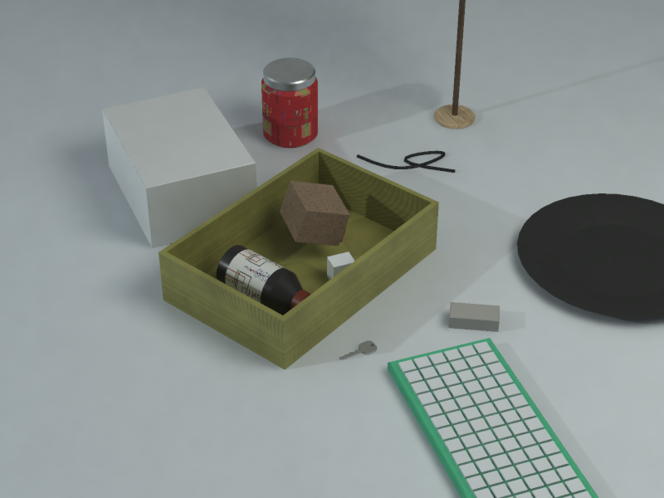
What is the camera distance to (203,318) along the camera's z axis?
1.58m

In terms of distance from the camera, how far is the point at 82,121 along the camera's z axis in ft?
6.41

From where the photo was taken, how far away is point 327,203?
1648mm

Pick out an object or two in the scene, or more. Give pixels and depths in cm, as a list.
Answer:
- box [176, 162]: 169.4 cm
- bottle [261, 279]: 157.1 cm

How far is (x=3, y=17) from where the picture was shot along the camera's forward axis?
2217 millimetres

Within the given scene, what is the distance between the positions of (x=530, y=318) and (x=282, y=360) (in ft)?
1.03

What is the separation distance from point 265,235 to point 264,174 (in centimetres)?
14.7

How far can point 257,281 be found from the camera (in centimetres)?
157.2

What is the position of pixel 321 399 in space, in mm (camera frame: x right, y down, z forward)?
(-12, 171, 1482)

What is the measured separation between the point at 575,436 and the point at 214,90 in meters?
0.87

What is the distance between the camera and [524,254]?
1.67 metres

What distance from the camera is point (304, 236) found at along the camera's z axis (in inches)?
64.53

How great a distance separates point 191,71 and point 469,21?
485 millimetres

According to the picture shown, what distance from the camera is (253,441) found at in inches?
56.31

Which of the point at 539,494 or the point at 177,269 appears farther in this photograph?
the point at 177,269

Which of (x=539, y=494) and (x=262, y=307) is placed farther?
(x=262, y=307)

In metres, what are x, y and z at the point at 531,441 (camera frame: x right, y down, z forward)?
(0.215, 0.207, 1.407)

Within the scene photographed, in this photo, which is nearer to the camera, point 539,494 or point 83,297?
point 539,494
